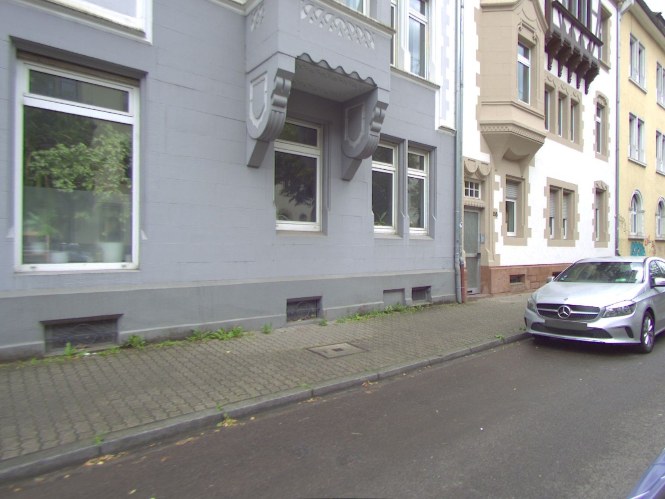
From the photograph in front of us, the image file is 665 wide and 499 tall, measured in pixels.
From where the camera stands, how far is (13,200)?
507cm

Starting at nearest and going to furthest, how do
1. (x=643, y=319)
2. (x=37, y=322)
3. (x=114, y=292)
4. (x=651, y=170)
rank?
(x=37, y=322), (x=114, y=292), (x=643, y=319), (x=651, y=170)

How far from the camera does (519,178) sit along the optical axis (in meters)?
12.4

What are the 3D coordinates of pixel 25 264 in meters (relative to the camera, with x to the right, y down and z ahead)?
(-3.77, 0.18, 5.21)

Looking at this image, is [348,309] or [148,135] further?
[348,309]

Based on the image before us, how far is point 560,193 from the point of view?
14154mm

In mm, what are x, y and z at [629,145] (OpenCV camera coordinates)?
(13534, -4571, 18282)

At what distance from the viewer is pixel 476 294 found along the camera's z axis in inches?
439

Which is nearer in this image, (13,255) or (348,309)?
(13,255)

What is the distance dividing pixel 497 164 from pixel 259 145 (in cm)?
754

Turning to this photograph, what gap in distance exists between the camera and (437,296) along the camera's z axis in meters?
9.67

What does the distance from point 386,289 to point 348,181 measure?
7.62ft

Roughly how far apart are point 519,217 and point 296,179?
24.5 feet

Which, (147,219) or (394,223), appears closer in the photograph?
(147,219)

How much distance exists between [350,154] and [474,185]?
198 inches

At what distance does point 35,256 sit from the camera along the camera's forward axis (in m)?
5.33

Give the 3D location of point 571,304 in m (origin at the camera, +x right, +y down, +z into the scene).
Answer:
(3.72, 0.82, 6.29)

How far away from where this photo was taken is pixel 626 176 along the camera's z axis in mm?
18083

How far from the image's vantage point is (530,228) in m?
12.6

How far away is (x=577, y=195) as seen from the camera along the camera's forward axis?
14.9 meters

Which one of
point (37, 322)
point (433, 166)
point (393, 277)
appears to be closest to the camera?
point (37, 322)

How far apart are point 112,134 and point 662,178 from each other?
2642cm

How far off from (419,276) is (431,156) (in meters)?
2.84
